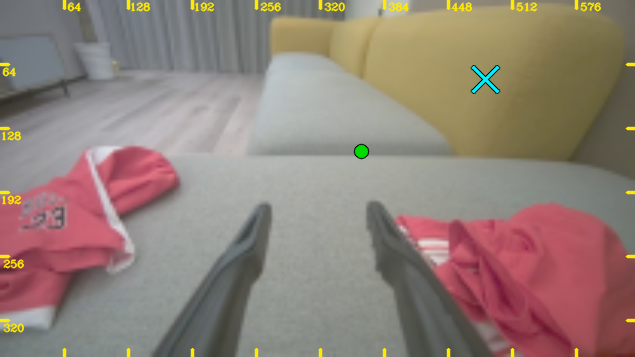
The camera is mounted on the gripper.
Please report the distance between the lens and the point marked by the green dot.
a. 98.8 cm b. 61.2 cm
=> b.
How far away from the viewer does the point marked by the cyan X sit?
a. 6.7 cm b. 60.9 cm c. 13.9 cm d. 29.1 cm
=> b.
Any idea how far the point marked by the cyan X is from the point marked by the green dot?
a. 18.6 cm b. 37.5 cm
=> b.
